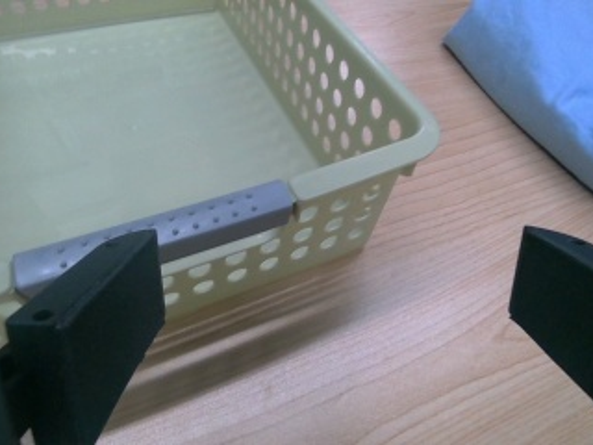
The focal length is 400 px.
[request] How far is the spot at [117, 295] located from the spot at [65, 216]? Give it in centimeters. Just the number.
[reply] 17.2
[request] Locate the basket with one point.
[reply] [180, 223]
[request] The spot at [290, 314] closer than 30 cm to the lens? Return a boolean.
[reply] true
